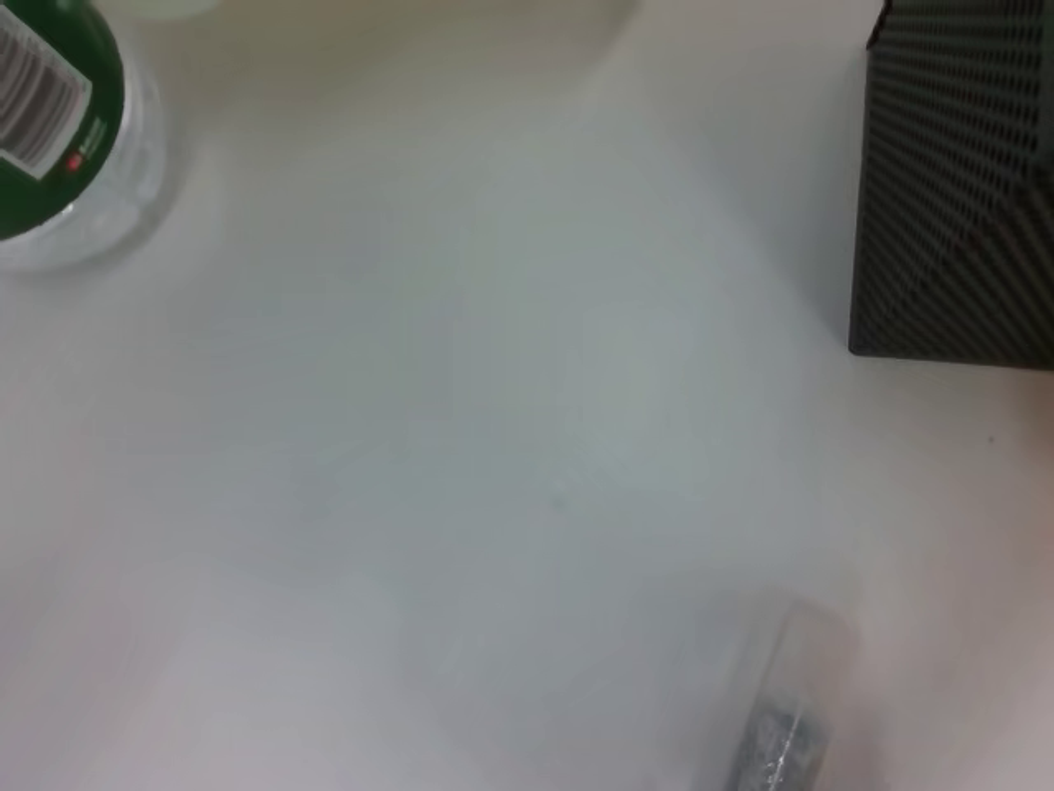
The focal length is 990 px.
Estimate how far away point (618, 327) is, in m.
0.210
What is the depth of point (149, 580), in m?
0.209
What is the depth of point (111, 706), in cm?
20.5
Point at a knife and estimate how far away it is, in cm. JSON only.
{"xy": [788, 712], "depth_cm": 19.5}
